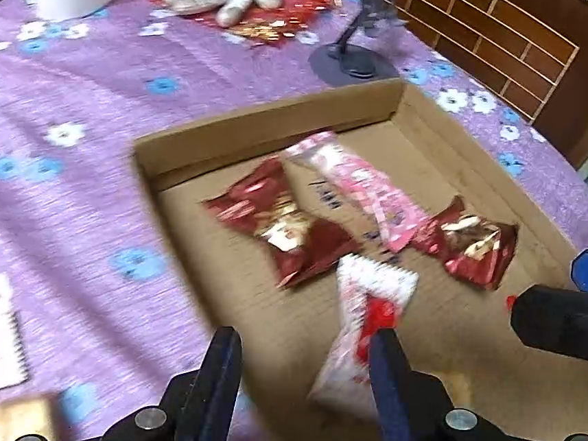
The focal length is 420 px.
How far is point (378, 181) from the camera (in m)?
0.24
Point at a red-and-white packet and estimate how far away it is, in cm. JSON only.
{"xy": [377, 292], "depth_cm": 20.6}
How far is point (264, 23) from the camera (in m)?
0.35
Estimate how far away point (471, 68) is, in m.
0.88
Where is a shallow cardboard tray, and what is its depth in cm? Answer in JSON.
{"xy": [456, 335], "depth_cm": 21.5}
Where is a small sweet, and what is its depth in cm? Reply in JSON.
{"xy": [304, 242], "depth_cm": 20.3}
